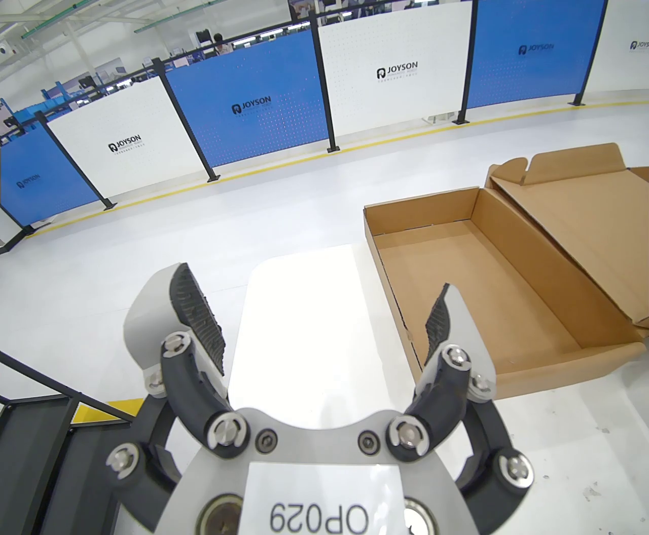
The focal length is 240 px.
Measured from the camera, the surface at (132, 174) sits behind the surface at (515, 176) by 1996 millimetres.
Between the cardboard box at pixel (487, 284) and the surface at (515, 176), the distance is 222 millimetres.
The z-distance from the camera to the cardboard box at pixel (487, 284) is 344 millimetres.
